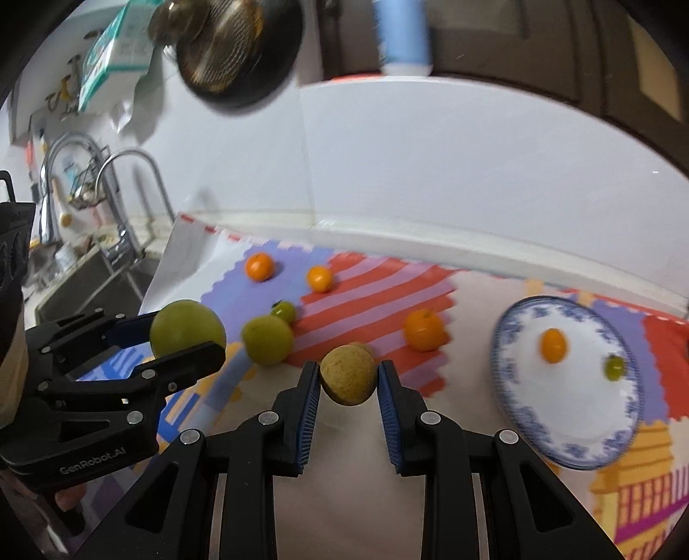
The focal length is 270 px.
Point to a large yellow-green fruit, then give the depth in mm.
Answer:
(266, 339), 223 mm

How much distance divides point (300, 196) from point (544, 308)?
361mm

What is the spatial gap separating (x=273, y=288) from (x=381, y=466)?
0.826 ft

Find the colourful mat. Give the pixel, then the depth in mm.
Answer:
[369,281], 335 mm

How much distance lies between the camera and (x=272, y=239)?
0.413 meters

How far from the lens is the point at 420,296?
307 millimetres

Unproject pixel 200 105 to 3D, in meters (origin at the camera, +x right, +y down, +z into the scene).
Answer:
(-0.240, -0.309, 0.295)

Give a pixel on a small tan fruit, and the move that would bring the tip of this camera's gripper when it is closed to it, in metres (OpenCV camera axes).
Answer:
[347, 374], offset (-0.001, -0.007, -0.030)

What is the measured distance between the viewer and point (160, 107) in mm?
311

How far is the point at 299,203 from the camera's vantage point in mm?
370

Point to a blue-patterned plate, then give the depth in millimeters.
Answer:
[538, 418], 167 millimeters

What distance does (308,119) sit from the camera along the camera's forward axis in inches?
10.95

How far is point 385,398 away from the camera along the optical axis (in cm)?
9.3

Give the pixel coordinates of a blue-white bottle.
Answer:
(402,35)

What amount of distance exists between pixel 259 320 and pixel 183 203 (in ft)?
1.350

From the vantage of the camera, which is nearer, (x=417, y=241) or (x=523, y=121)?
(x=523, y=121)

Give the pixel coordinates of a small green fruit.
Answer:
(612,366)

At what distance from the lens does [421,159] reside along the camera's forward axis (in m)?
0.270

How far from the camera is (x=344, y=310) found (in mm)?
298

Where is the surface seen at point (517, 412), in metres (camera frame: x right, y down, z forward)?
(0.140, 0.096, 0.172)

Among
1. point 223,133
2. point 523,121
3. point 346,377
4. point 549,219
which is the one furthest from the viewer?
point 223,133

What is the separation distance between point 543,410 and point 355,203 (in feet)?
1.068

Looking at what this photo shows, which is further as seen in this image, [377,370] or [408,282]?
[408,282]
